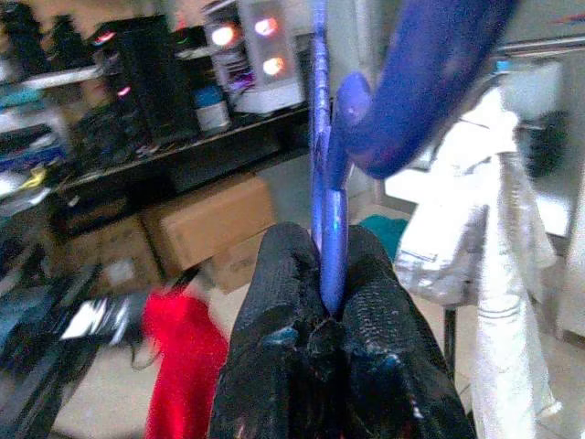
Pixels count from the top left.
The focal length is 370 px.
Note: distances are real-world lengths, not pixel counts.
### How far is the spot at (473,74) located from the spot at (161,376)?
19.8 cm

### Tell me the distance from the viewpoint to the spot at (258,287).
6.9 cm

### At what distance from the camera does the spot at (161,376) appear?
19.0 cm

